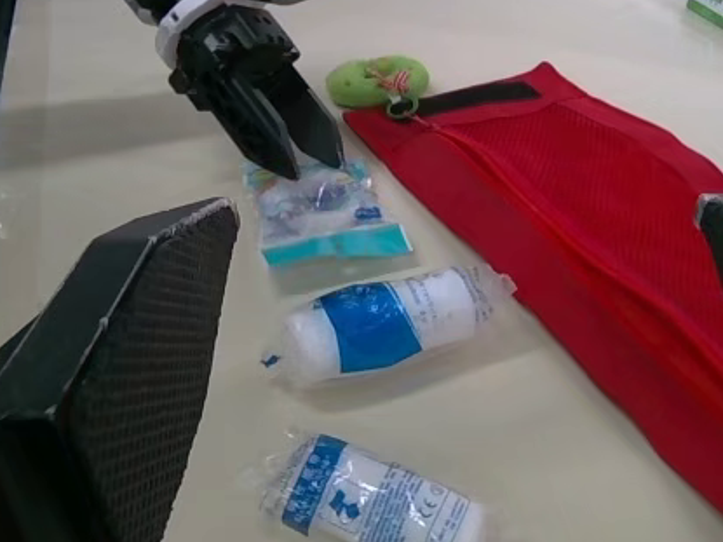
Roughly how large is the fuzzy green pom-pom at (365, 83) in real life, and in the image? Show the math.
Actual size ≈ 7.5 cm
Endpoints: (326, 89), (430, 75)
Size in the image = √((430 - 326)² + (89 - 75)²) = 105 px
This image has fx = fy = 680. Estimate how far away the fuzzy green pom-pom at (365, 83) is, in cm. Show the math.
Depth = focal length · actual size / size in the image = 680 · 7.5 / 105 = 48.6 cm
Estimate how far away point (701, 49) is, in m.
0.591
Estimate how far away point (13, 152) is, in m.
0.404
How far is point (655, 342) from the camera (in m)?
0.296
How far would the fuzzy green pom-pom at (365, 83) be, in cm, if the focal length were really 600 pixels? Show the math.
Depth = focal length · actual size / size in the image = 600 · 7.5 / 105 = 42.9 cm
